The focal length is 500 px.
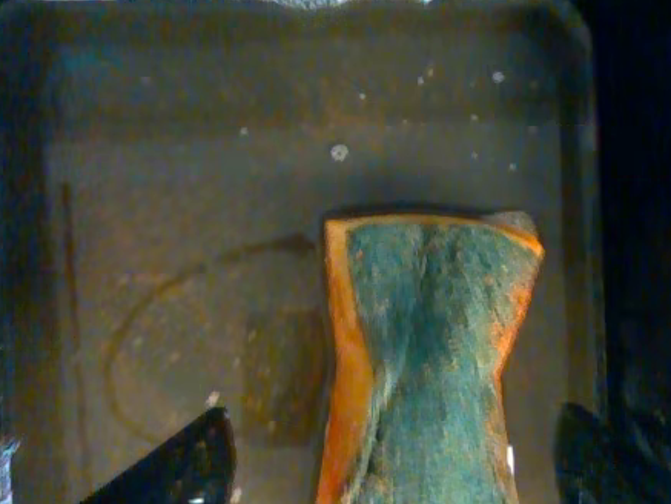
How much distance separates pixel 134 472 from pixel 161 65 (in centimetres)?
11.8

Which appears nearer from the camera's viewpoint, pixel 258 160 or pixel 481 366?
pixel 481 366

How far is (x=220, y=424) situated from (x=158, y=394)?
6.4 centimetres

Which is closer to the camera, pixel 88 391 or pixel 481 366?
pixel 481 366

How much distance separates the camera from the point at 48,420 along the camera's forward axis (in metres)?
0.152

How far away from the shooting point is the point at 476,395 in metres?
0.116

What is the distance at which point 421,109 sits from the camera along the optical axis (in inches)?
5.86

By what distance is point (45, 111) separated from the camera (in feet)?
0.502

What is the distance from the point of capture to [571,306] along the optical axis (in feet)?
0.483

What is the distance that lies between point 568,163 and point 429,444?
9.4 centimetres

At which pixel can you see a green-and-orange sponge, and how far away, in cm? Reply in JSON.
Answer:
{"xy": [426, 361], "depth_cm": 11.7}

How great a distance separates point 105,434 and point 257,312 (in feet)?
0.183

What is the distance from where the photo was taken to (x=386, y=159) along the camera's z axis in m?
0.149

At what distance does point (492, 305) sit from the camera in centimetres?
11.6

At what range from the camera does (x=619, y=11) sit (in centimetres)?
13.8

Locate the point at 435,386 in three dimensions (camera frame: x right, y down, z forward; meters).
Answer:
(0.024, 0.032, 0.117)

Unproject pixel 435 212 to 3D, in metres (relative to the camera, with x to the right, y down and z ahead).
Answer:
(0.030, -0.012, 0.149)

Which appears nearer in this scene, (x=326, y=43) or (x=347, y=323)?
(x=347, y=323)
